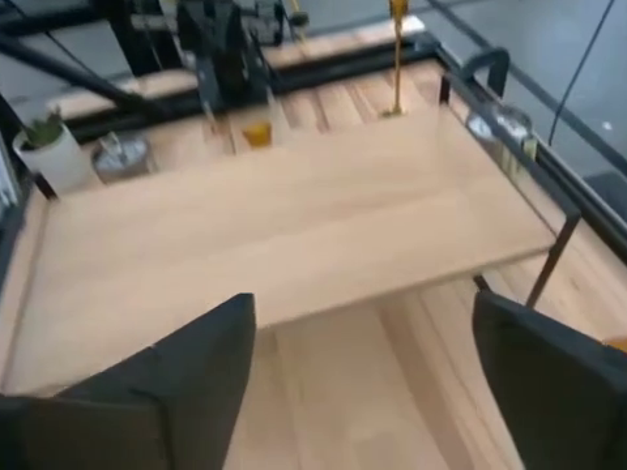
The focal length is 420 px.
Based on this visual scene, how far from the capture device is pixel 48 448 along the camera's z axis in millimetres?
39

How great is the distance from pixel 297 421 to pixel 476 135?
31.6cm

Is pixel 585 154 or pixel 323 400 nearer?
pixel 323 400

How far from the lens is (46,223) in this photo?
1.272ft

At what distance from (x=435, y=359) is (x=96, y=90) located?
64.2 centimetres

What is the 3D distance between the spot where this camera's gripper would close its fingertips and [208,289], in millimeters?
231

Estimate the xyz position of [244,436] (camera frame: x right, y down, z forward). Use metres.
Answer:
(-0.063, 0.185, 0.388)

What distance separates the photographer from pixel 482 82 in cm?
67.6

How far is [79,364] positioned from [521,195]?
1.166 ft

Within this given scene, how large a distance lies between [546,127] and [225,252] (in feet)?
6.545

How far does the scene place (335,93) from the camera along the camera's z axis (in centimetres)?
73.6

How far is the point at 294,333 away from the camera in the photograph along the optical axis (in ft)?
1.474

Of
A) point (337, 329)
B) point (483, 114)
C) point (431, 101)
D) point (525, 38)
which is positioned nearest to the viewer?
point (483, 114)

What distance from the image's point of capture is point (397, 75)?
607 mm

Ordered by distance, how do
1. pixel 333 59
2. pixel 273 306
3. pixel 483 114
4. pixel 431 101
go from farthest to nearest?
pixel 333 59 → pixel 431 101 → pixel 483 114 → pixel 273 306

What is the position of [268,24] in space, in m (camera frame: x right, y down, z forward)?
(-0.056, -0.262, 0.528)

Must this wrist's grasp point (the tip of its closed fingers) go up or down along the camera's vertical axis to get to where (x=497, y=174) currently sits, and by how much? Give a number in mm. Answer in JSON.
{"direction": "up", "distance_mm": 72}

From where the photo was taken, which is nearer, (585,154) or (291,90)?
(291,90)

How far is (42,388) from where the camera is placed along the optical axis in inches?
11.20

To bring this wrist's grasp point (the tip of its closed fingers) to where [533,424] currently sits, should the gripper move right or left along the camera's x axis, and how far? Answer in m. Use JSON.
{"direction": "right", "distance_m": 0.029}

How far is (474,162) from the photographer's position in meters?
0.373

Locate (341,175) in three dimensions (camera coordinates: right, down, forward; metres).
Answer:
(0.026, -0.053, 0.382)

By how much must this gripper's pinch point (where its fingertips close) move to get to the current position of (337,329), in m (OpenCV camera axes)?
(0.012, 0.080, 0.337)

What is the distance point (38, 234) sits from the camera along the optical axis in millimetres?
379

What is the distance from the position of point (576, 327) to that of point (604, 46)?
8.478ft

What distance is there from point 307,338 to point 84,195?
25.9cm

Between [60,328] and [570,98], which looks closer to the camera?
[60,328]
